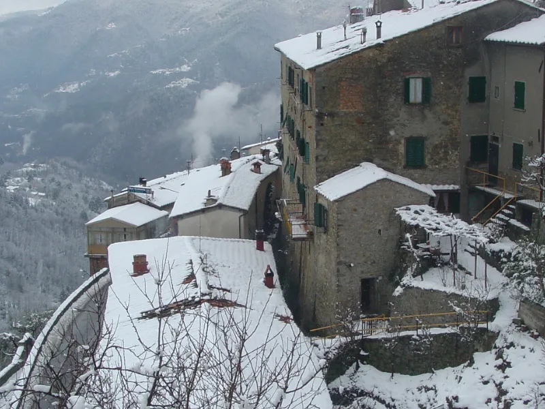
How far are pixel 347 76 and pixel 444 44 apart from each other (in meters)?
3.94

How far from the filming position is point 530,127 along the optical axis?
103 ft

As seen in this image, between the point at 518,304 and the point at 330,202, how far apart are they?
7.26 meters

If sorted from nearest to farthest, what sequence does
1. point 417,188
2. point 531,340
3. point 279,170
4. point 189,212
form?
point 531,340, point 417,188, point 189,212, point 279,170

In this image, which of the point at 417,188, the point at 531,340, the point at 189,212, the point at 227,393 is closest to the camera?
the point at 227,393

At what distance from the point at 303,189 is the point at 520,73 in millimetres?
9559

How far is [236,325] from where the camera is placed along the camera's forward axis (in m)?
13.8

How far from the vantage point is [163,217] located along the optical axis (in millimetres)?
53794

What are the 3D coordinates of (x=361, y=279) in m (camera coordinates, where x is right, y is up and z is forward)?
(3.16, -2.65, 30.42)

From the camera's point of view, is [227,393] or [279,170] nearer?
[227,393]

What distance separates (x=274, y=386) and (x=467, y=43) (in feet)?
54.2

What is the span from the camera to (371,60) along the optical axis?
104 feet

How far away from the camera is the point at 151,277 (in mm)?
31279

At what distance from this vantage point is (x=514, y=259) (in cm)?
2857

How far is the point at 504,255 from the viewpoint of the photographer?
96.2 ft

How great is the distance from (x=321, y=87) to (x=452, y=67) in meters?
5.15

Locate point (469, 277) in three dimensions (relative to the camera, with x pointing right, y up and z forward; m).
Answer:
(6.59, -2.42, 28.60)

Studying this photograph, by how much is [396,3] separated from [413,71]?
9795 mm

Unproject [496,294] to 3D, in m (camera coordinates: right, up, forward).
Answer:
(7.22, -2.88, 27.50)

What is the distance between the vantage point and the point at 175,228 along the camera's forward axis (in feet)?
141

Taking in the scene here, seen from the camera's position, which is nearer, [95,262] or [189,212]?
[189,212]

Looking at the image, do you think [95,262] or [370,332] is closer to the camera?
[370,332]

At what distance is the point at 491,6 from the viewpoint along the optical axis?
32635 mm
